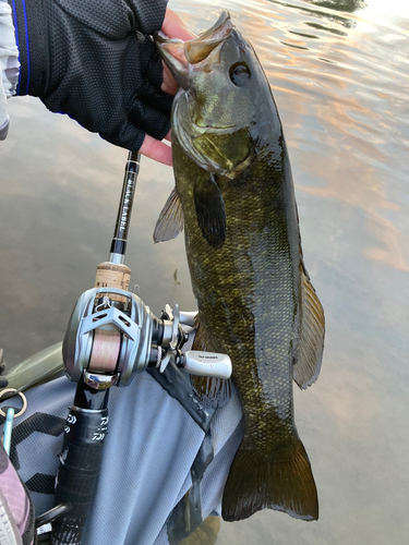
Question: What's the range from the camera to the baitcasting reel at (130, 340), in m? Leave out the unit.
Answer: 0.465

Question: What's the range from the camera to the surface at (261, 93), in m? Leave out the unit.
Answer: 0.562

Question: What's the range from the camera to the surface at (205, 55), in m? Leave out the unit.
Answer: 0.554

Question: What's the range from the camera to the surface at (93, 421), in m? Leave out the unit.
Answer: 0.489

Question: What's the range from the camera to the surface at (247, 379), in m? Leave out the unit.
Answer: 0.585

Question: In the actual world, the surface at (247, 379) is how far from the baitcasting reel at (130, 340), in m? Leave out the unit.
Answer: 0.159

